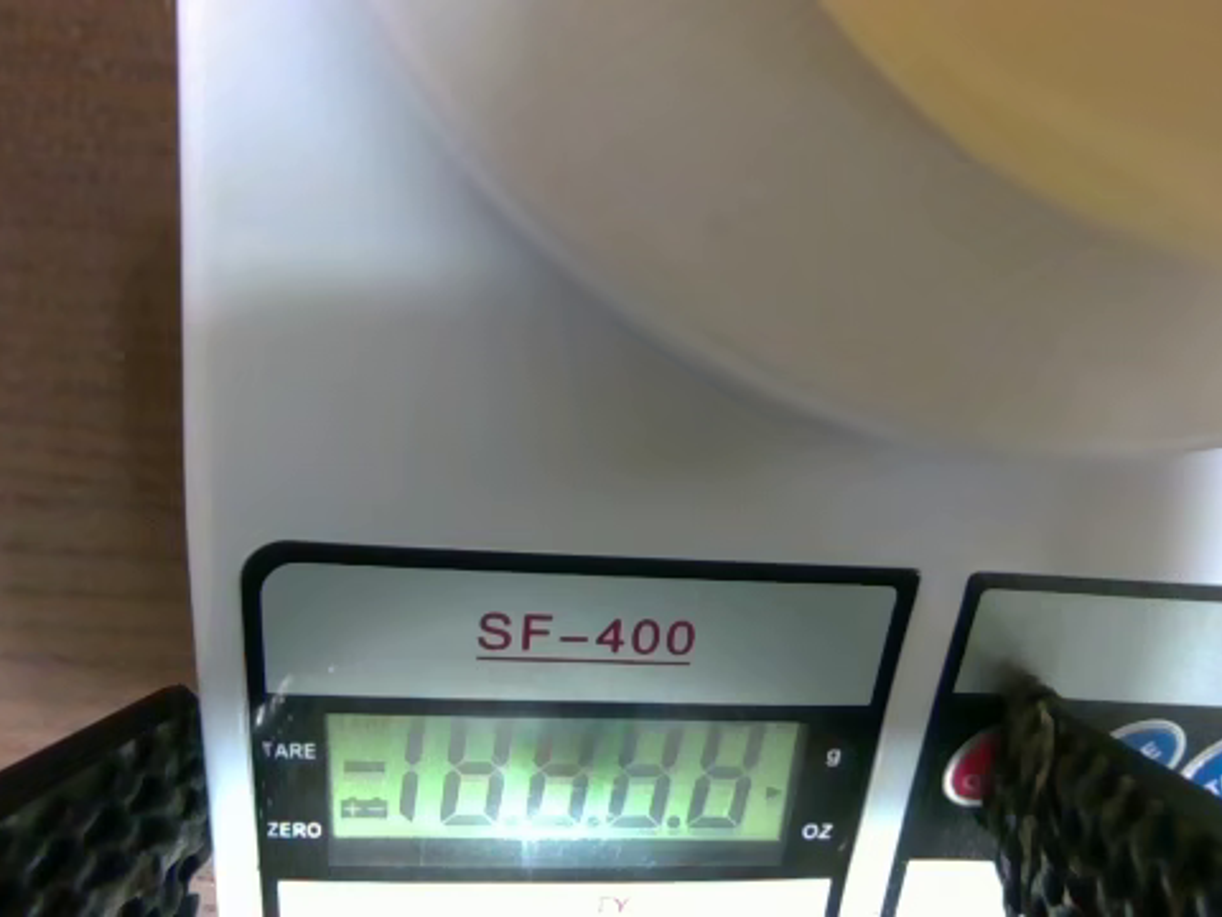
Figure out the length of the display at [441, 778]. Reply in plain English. Around 51 mm, longest side.
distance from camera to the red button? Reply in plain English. Maybe 95 mm.
